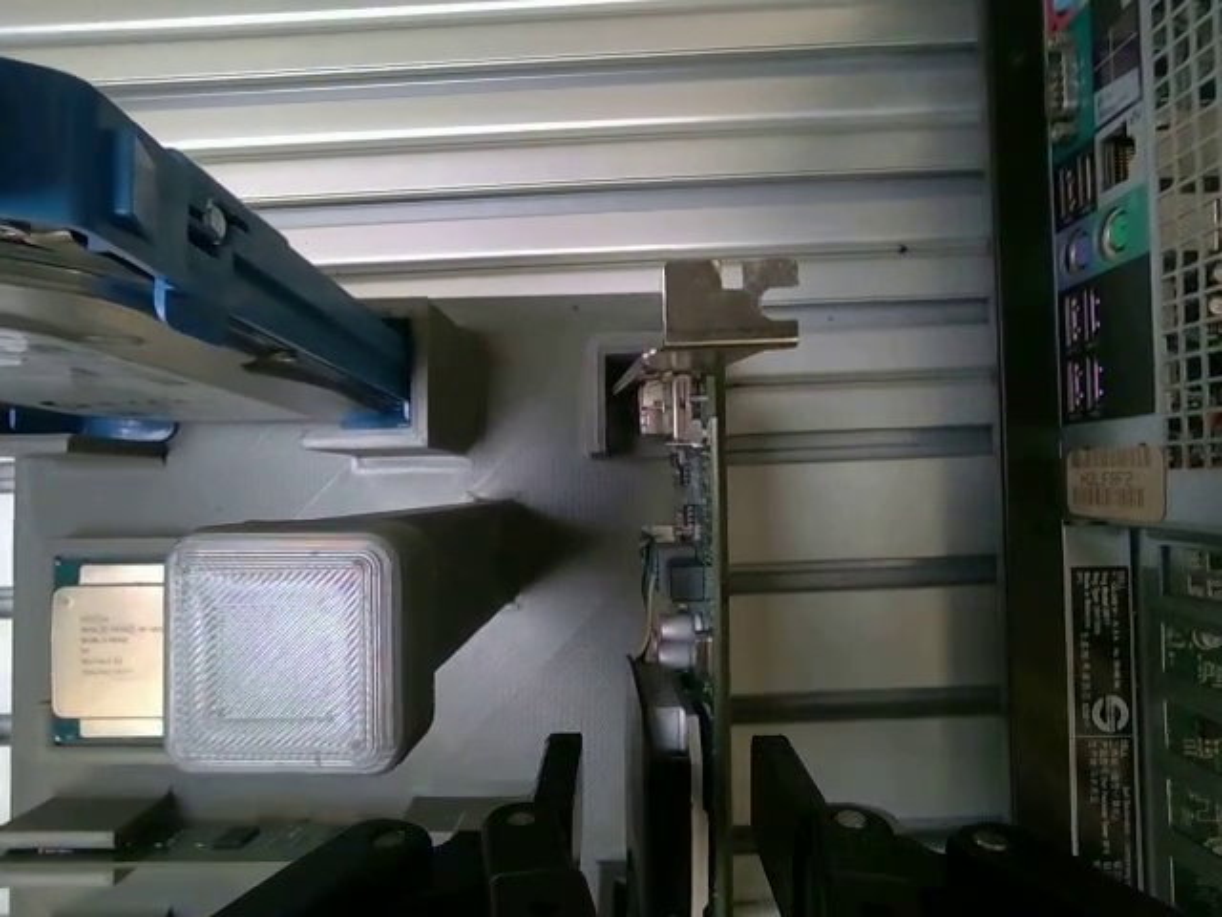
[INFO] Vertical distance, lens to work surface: 23 cm
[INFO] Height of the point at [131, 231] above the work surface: 15 cm
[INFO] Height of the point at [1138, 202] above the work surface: 6 cm
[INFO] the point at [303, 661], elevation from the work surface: 14 cm
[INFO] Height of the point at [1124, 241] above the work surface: 5 cm
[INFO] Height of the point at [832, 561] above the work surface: 0 cm
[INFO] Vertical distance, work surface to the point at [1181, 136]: 7 cm
